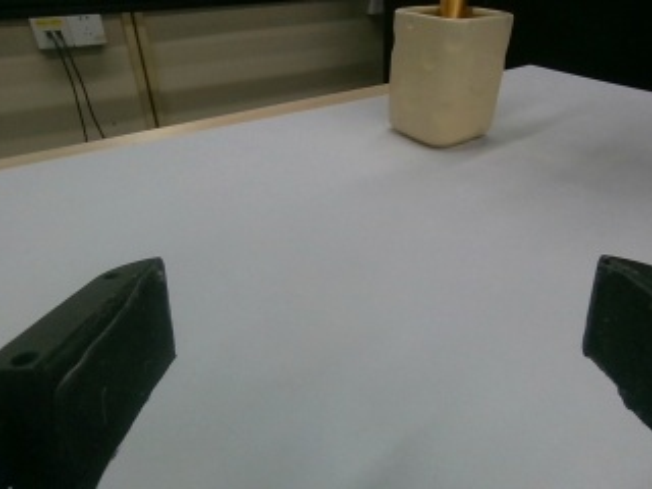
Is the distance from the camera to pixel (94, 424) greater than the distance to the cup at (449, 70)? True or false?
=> false
